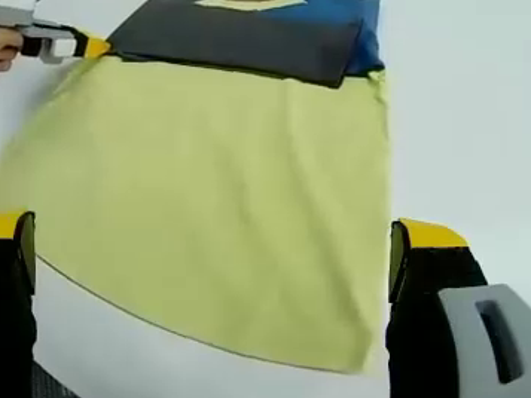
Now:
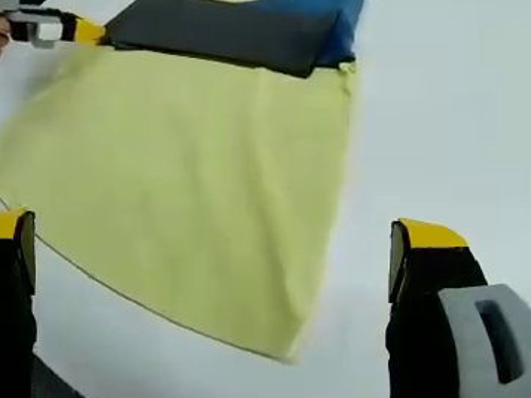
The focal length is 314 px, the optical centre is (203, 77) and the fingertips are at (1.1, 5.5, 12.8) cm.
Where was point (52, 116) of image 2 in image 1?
[56, 126]
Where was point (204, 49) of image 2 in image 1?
[223, 60]
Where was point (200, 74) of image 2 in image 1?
[221, 86]
